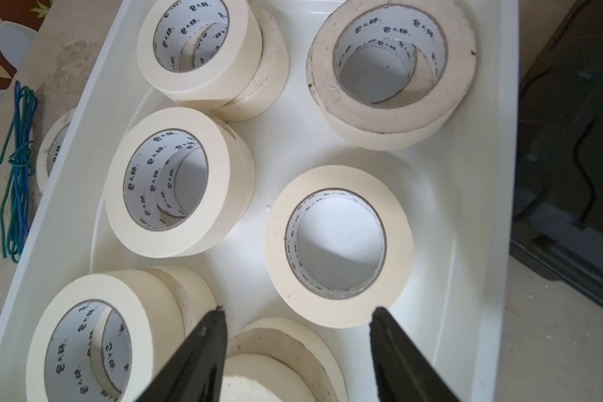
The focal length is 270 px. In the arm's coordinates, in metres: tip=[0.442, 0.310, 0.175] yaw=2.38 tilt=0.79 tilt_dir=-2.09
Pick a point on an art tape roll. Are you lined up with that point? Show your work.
Art tape roll: at (390, 57)
Where the gripper would land if lowered vertically: (336, 285)
Offset right in the picture ≈ 0.064 m
Offset up in the picture ≈ 0.204 m
Picture right, in the arm's axes = (cos(yaw), sin(yaw)) = (cos(2.38), sin(2.38)) = (-0.724, 0.690)
Picture up, in the arm's axes = (-sin(yaw), cos(yaw)) = (-0.690, -0.724)
Move = offset right × picture right + offset up × picture up = 0.064 × (-0.724, 0.690) + 0.204 × (-0.690, -0.724) = (-0.187, -0.104) m
New position = tip + move = (0.442, 0.310) + (-0.187, -0.104) = (0.255, 0.206) m
Distance to move = √((-0.187)² + (-0.104)²) = 0.214 m
Lined up (within 0.02 m)? 0.214 ≥ 0.02, so no
